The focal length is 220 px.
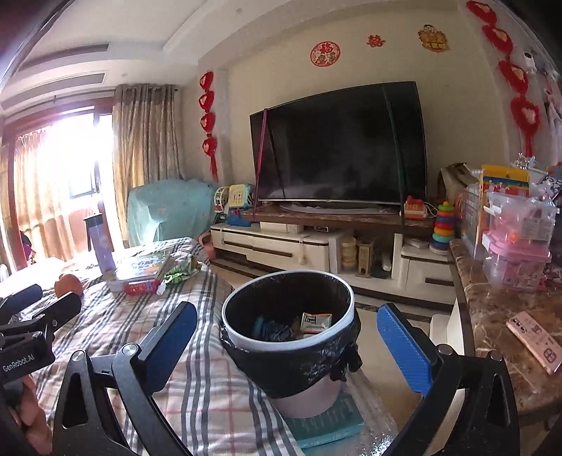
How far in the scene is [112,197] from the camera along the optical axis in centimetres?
189.9

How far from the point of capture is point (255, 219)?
59.37 inches

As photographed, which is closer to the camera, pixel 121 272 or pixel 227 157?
pixel 121 272

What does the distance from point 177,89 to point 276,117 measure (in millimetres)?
2081

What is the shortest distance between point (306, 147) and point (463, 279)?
119.1 cm

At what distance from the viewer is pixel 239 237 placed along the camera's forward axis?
1.640 meters

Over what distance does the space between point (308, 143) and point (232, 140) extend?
101.8 cm

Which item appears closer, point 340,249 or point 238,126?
point 340,249

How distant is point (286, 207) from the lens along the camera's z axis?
5.000 feet

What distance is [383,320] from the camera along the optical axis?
10.0 centimetres

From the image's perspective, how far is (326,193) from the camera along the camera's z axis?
132.7cm

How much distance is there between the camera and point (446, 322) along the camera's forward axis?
2.111 feet

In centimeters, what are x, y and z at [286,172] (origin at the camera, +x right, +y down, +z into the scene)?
(0.7, -47.8, 146.7)

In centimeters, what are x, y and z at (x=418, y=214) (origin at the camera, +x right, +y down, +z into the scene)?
(65.4, -12.8, 91.5)

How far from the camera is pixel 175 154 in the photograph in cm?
244.8

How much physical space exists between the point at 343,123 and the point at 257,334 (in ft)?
3.888

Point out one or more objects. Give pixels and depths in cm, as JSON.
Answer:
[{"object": "bin", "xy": [288, 328], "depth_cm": 36.8}]

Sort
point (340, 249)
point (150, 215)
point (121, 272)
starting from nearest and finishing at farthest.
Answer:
point (121, 272) < point (340, 249) < point (150, 215)
